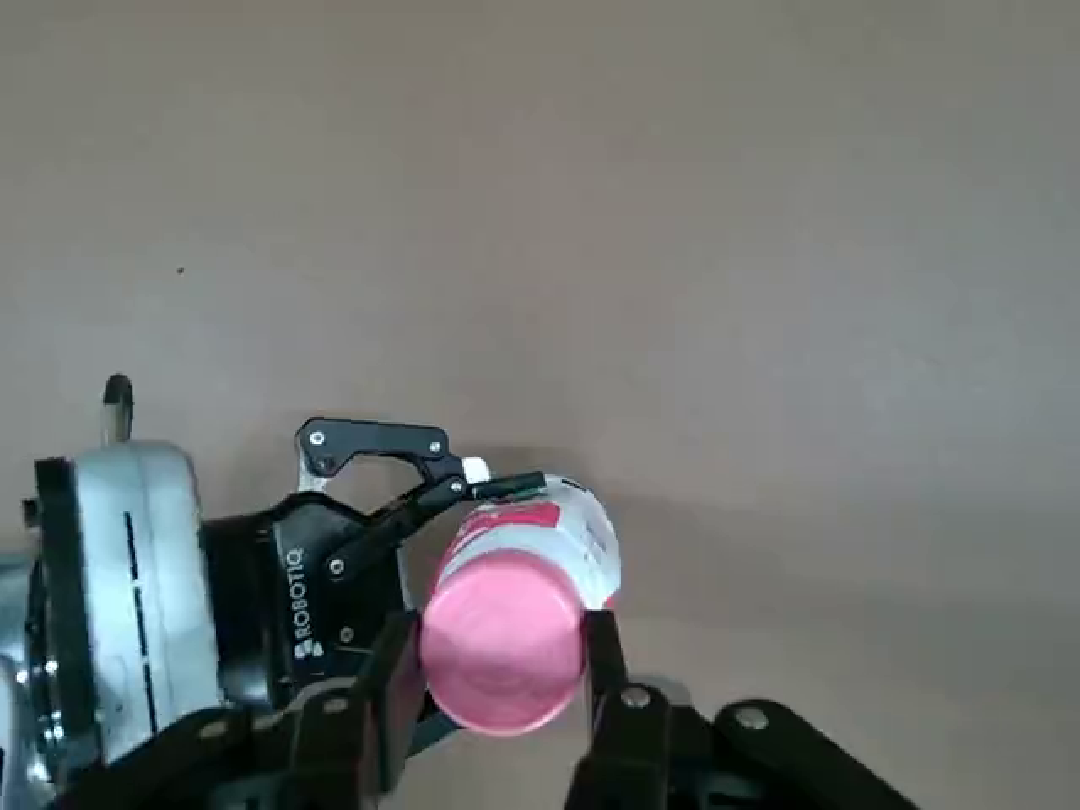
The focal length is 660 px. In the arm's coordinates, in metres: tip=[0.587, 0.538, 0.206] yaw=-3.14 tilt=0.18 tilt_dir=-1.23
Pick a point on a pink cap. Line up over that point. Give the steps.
Pink cap: pixel (500, 637)
Spot straight below the gripper: (506, 636)
Gap right in the picture ≈ 0.000 m
Gap up in the picture ≈ 0.004 m
Picture right, in the arm's axes = (cos(yaw), sin(yaw)) = (cos(-3.14), sin(-3.14)) = (-1.000, -0.002)
Picture up, in the arm's axes = (-sin(yaw), cos(yaw)) = (0.002, -1.000)
Move = gap right · picture right + gap up · picture up = 0.000 · (-1.000, -0.002) + 0.004 · (0.002, -1.000) = (0.000, -0.004) m
Goal = tip + move = (0.587, 0.538) + (0.000, -0.004) = (0.587, 0.534) m
Distance to move = √(0.000² + (-0.004)²) = 0.004 m
Lined up to begin with (within 0.02 m)? 0.004 < 0.02, so yes
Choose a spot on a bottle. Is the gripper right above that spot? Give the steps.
Bottle: pixel (530, 564)
Spot straight below the gripper: (506, 636)
Gap right in the picture ≈ 0.006 m
Gap up in the picture ≈ 0.019 m
Picture right, in the arm's axes = (cos(yaw), sin(yaw)) = (cos(-3.14), sin(-3.14)) = (-1.000, -0.002)
Picture up, in the arm's axes = (-sin(yaw), cos(yaw)) = (0.002, -1.000)
Move = gap right · picture right + gap up · picture up = 0.006 · (-1.000, -0.002) + 0.019 · (0.002, -1.000) = (-0.006, -0.019) m
Goal = tip + move = (0.587, 0.538) + (-0.006, -0.019) = (0.581, 0.519) m
Distance to move = √((-0.006)² + (-0.019)²) = 0.01992 m
Lined up (within 0.02 m)? 0.01992 < 0.02, so yes
